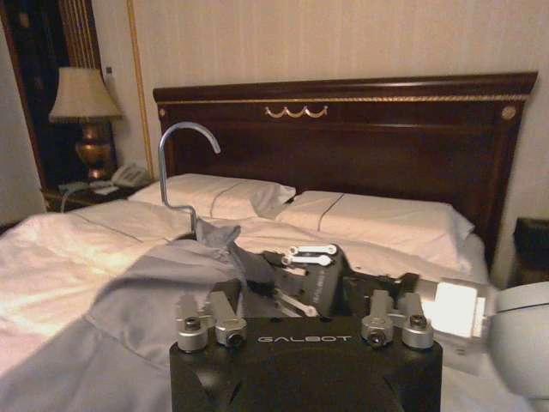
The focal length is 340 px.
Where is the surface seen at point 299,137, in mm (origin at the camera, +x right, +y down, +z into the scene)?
(123, -374, 1760)

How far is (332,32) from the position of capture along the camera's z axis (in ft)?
5.23

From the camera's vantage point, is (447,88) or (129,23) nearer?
(447,88)

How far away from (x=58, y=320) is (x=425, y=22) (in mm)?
1675

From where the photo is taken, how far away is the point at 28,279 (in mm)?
1032

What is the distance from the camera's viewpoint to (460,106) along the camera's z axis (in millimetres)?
1373

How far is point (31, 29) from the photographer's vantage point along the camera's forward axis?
9.538ft

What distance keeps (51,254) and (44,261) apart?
0.211ft

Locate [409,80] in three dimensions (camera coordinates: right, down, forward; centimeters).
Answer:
(56.7, -55.1, 143.1)

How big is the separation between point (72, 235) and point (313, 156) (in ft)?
3.74

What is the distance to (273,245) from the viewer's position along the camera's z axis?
106.3 cm

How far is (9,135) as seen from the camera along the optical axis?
9.846 ft

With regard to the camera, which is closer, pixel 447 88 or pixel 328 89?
pixel 447 88

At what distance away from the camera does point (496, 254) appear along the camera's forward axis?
4.893 ft

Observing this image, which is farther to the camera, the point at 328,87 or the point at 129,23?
the point at 129,23

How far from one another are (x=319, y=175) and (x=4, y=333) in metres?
1.39

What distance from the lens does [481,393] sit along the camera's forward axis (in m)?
0.56
